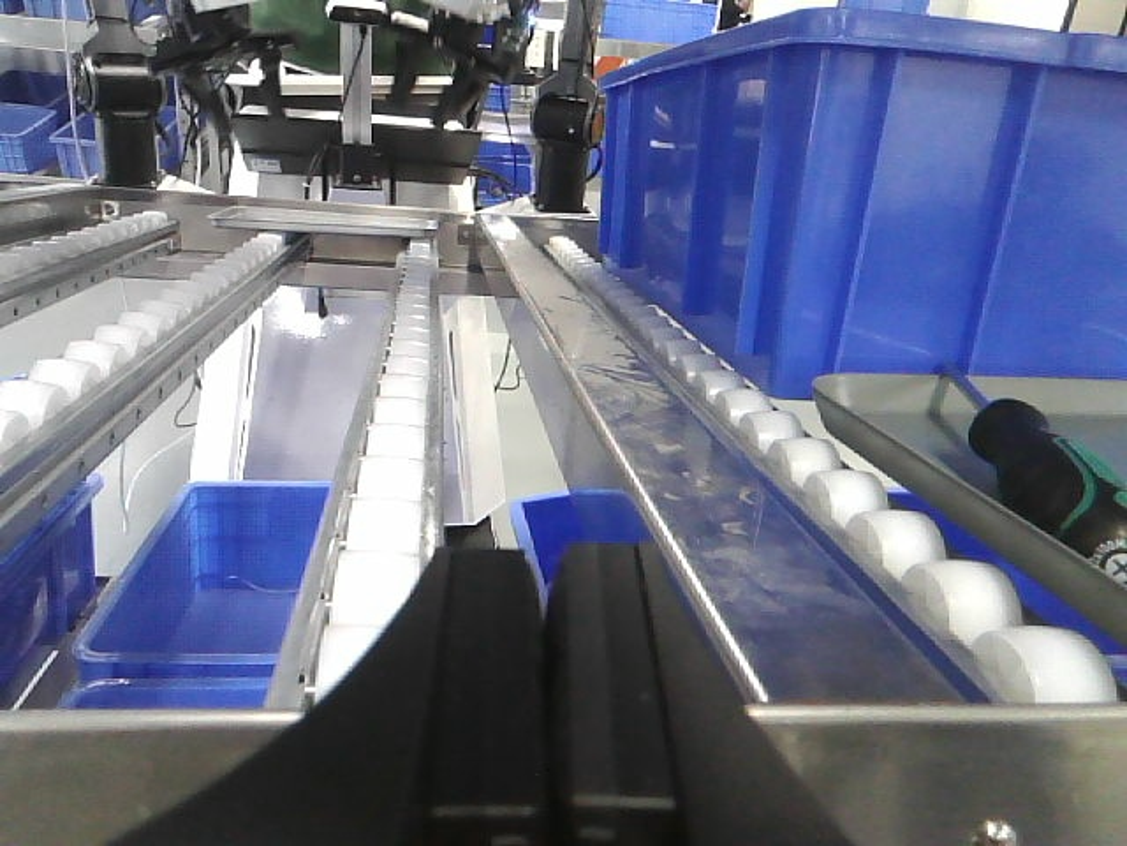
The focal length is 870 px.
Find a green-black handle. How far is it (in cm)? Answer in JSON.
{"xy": [1052, 476], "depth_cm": 27.3}
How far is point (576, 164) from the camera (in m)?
1.25
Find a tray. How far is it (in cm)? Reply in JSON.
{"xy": [883, 404], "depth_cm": 39.0}
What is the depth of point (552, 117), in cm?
120.7
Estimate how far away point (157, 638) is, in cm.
105.3
